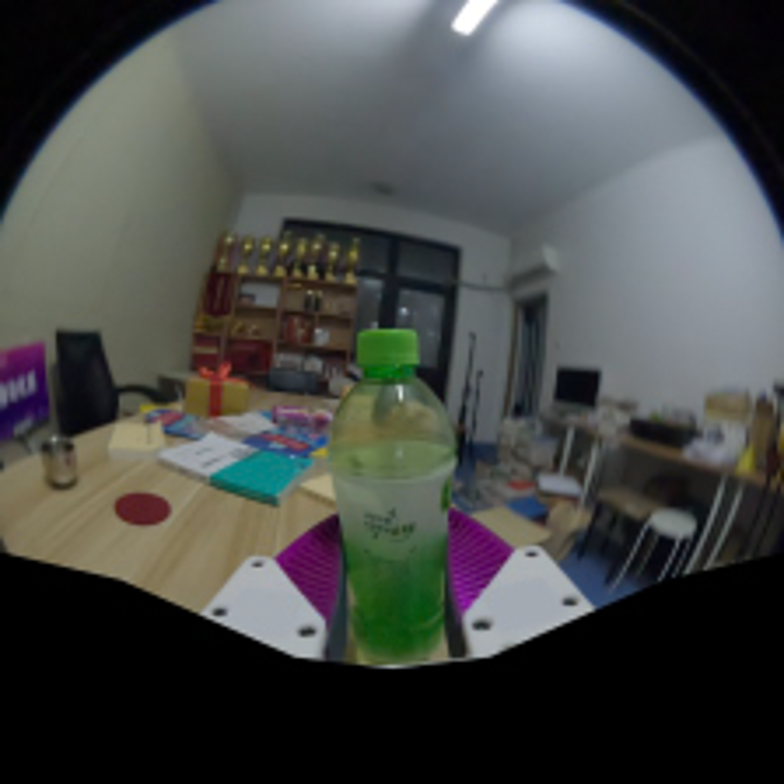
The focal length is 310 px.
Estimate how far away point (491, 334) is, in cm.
392.6
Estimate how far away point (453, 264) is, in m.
3.74
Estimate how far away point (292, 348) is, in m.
3.20
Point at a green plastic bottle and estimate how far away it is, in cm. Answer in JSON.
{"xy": [393, 491], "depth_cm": 9.6}
